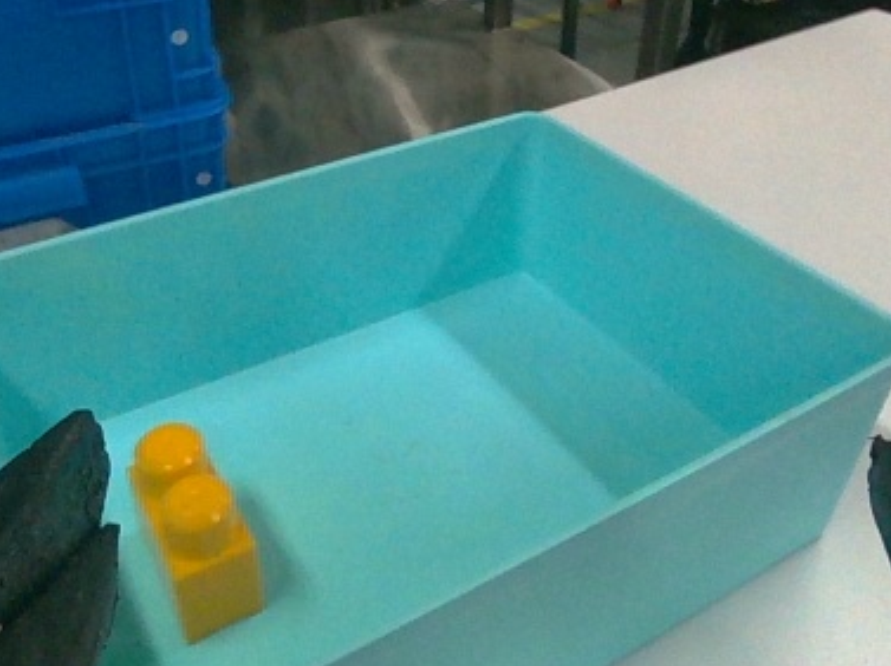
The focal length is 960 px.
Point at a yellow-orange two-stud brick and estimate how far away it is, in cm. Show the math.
Location: (199, 551)
Opposite edges: (161, 424), (231, 622)
Size in the image = sqrt((231 - 161)^2 + (622 - 424)^2) = 210 px
Real size ≈ 7.7 cm
Distance = focal length * real size / size in the image = 960 * 7.7 / 210 = 35.2 cm
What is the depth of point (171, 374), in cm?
46.3
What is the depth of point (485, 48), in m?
1.586
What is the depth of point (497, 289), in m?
0.543
